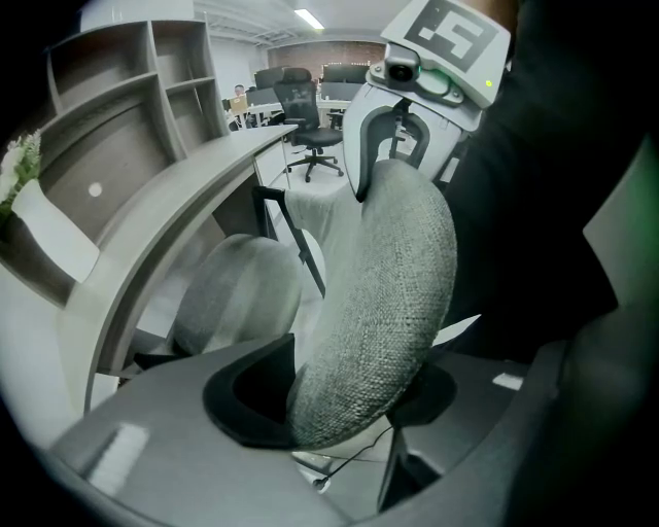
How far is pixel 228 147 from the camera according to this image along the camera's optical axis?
1.299ft

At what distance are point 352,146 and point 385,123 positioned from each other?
45 millimetres

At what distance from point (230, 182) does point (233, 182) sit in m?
0.013

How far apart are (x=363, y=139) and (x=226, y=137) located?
77.3 cm

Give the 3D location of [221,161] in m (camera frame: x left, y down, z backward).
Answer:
(0.285, -0.264, -0.321)

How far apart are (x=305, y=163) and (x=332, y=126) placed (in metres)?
0.555

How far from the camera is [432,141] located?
0.320 feet

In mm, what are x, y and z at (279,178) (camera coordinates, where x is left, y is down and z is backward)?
(221, -366, -628)

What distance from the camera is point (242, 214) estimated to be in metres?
0.638

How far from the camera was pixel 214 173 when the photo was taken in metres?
0.276

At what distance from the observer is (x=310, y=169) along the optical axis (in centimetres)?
156.4

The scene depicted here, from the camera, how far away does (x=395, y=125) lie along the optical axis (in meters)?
0.119

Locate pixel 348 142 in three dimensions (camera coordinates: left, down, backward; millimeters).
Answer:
(-18, -110, -124)

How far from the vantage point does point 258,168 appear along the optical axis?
45.8cm

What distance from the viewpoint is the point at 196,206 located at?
0.273 metres

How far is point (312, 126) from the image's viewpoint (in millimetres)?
1442

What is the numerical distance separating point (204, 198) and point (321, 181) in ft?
4.996
